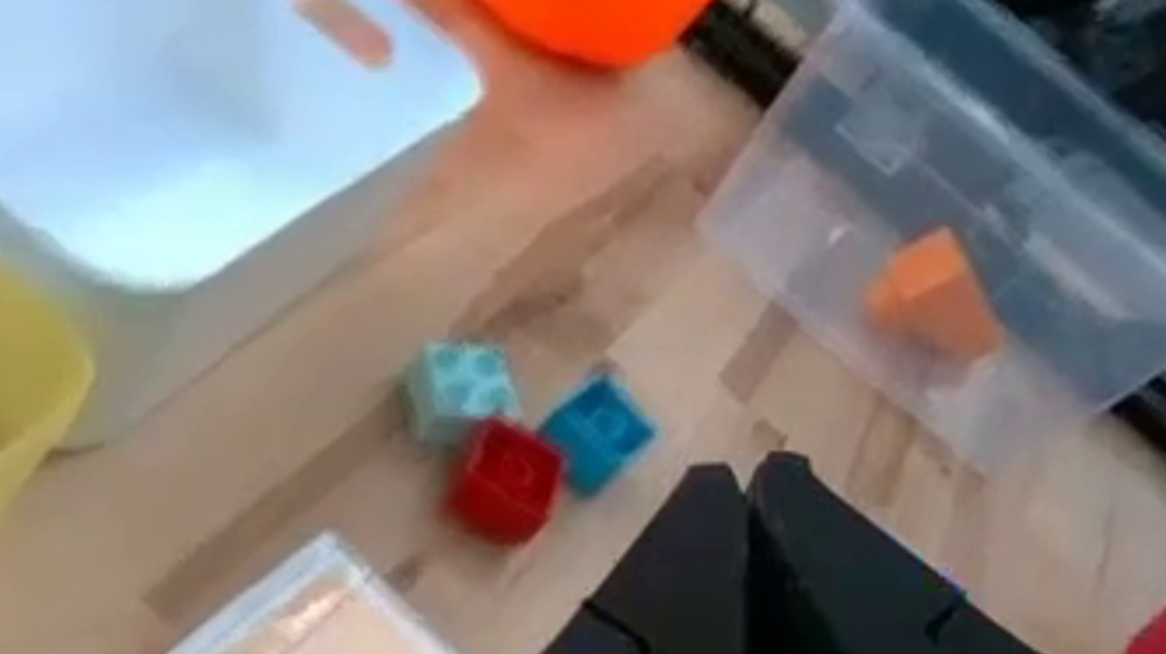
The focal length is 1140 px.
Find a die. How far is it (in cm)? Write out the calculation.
Location: (456, 379)
Endpoints: (406, 401), (513, 382)
Size in pixels = √((513 − 406)² + (401 − 382)²) = 109 px
True size ≈ 3.8 cm
Distance from the camera = focal length × true size ÷ size in pixels = 1140 × 3.8 ÷ 109 = 39.7 cm
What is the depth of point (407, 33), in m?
0.419
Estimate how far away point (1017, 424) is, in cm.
56.3
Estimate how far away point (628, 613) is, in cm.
7.4
